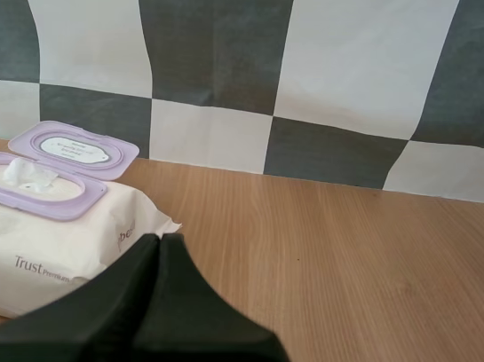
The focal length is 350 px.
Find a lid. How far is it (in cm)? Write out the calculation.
Location: (68, 148)
Edges: (20, 134), (129, 164)
Span in pixels = sqrt((129 - 20)^2 + (164 - 134)^2) = 113 px
Actual span ≈ 11.1 cm
Depth = focal length * actual span / span in pixels = 350 * 11.1 / 113 = 34.4 cm
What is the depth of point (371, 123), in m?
0.394
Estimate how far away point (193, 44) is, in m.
0.381
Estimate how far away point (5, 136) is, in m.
0.484
